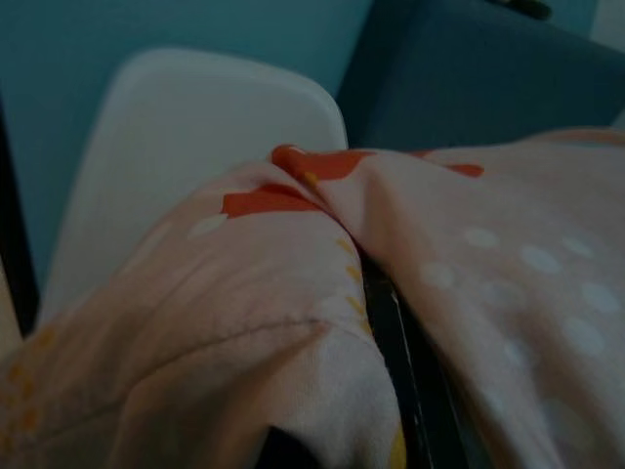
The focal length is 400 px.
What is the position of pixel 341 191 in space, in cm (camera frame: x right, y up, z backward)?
(0.6, 1.0, -10.2)

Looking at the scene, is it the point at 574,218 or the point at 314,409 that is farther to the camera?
the point at 574,218

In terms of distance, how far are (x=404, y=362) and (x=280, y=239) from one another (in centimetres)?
3.4

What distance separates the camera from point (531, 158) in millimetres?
141

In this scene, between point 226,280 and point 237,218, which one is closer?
point 226,280

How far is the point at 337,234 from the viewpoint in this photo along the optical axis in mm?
90

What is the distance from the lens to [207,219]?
98 mm

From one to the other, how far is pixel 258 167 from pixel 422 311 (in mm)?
62

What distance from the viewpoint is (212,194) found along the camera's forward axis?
109 mm

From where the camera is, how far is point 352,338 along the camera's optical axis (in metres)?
0.060

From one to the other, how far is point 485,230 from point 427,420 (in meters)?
0.047

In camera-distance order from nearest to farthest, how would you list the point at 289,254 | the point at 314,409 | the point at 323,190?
the point at 314,409 < the point at 289,254 < the point at 323,190

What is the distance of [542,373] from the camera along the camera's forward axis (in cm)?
6.4

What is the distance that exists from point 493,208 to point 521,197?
0.053ft

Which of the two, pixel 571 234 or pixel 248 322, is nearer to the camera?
pixel 248 322

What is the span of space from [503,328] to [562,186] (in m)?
0.076

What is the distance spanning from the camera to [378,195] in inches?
3.95

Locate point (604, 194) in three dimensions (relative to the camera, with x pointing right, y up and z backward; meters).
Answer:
(0.088, 0.012, -0.121)

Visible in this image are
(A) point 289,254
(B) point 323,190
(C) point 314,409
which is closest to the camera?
(C) point 314,409

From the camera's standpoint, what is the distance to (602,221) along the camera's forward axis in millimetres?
107

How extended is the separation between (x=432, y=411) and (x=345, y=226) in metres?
0.046

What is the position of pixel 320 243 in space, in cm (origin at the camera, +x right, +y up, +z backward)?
(0.1, -0.2, -8.3)

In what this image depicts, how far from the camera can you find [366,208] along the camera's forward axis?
99mm
